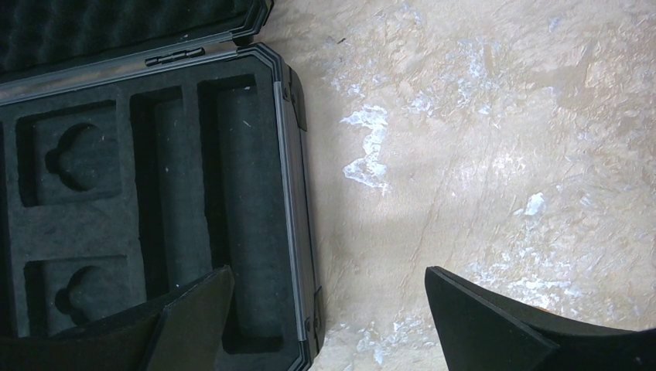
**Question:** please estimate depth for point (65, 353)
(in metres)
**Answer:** Approximately 0.053 metres.

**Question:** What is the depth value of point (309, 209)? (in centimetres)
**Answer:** That's 23.6 centimetres.

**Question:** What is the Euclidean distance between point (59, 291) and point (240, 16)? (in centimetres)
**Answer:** Close to 24.4 centimetres.

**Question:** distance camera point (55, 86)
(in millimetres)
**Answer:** Roughly 245 millimetres.

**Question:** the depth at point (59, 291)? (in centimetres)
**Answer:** Roughly 25.3 centimetres.

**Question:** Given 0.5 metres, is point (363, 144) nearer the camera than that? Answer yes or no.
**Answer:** Yes

